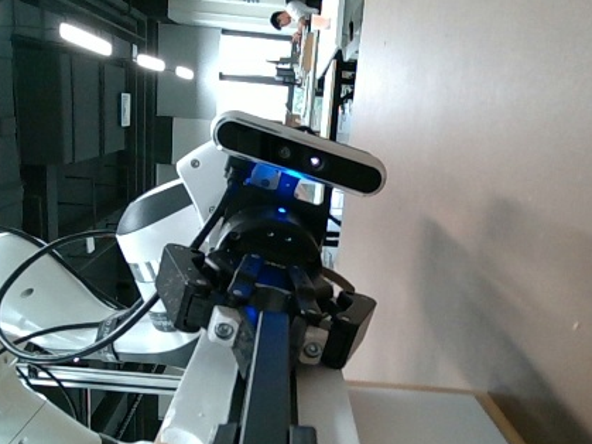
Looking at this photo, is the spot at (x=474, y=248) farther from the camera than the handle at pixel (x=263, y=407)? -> yes
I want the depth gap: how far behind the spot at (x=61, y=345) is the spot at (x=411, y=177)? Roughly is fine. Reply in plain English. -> Compared with the spot at (x=61, y=345), the spot at (x=411, y=177) is farther from the lens by 6 in.
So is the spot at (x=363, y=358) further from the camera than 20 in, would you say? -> yes
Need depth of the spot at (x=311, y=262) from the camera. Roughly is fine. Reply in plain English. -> From the lens, the spot at (x=311, y=262) is about 12 in away.
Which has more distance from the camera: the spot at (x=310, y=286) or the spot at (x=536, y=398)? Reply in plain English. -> In terms of distance to the camera, between the spot at (x=536, y=398) and the spot at (x=310, y=286) the larger belongs to the spot at (x=536, y=398).
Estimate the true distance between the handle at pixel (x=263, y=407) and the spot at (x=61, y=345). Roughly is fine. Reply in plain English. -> The 3D distance between the handle at pixel (x=263, y=407) and the spot at (x=61, y=345) comes to 16 in.
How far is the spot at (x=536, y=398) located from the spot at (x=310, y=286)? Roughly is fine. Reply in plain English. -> The distance separating the spot at (x=536, y=398) and the spot at (x=310, y=286) is roughly 6 in.
